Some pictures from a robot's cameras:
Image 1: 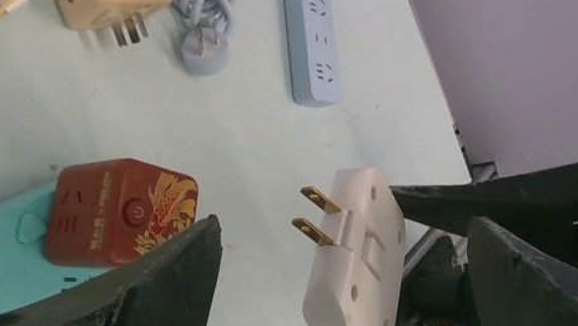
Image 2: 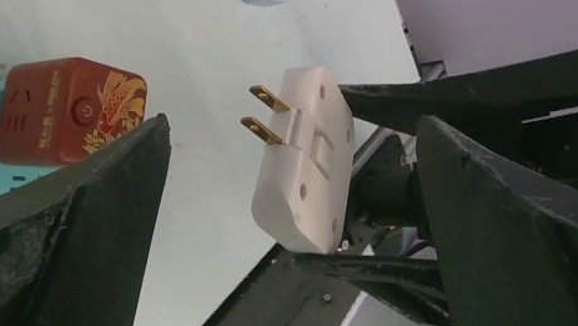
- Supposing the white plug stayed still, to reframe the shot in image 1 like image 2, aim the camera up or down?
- Down
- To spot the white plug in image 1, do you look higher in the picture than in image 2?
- No
